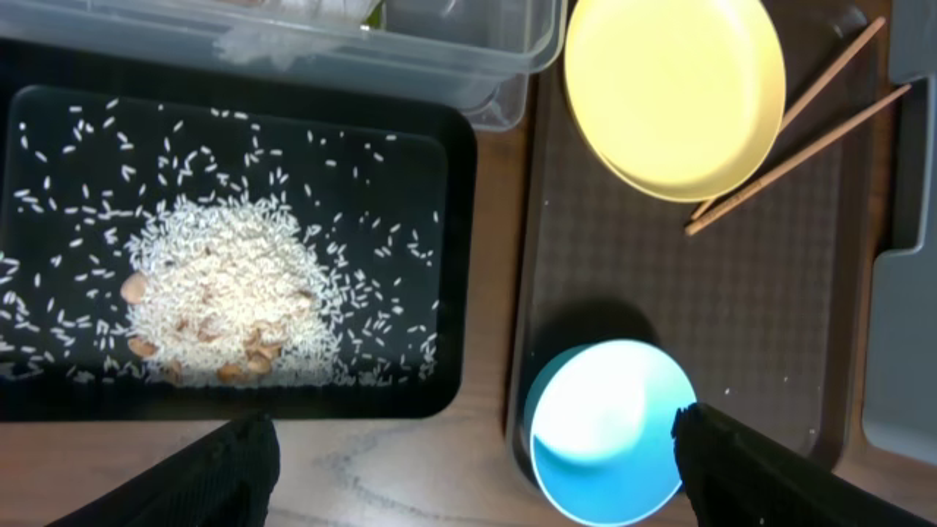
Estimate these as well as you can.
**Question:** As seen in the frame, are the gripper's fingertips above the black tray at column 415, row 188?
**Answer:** No.

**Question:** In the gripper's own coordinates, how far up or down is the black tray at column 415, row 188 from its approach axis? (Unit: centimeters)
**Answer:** The up/down move of the end effector in its own frame that lines it up with the black tray at column 415, row 188 is 2.1 cm down.

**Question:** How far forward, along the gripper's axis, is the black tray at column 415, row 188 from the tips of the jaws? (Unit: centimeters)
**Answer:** 23.5 cm more.

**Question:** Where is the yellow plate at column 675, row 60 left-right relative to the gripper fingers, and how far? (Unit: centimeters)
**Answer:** About 15.6 cm right.

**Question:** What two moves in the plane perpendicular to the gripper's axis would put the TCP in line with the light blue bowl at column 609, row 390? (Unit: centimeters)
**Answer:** The gripper should go 10.0 cm right and 16.1 cm down.

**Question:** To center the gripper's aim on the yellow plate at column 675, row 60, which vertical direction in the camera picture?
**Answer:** The answer is up.

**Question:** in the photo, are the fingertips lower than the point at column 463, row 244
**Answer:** Yes.

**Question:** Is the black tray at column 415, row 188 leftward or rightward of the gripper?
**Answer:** Hmm, left.

